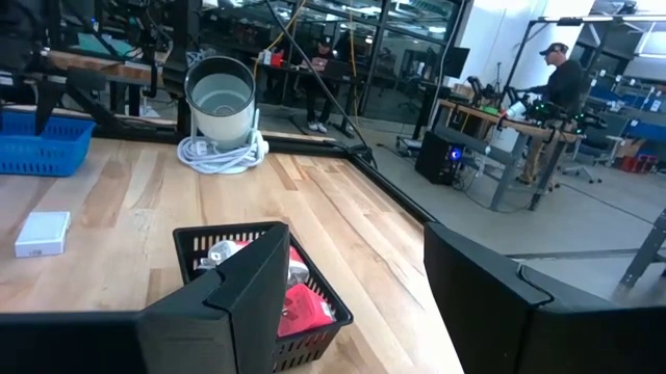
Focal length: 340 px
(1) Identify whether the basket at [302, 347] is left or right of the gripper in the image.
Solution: left
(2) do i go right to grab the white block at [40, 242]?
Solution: no
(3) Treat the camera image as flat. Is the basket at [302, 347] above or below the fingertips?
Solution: below
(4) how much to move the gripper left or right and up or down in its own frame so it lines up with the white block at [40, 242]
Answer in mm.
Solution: 291mm to the left; 107mm down
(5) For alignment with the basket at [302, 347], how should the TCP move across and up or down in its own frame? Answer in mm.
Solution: 33mm to the left; 147mm down
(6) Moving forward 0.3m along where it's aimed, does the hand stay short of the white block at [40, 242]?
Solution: no
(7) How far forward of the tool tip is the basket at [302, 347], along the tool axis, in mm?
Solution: 99mm
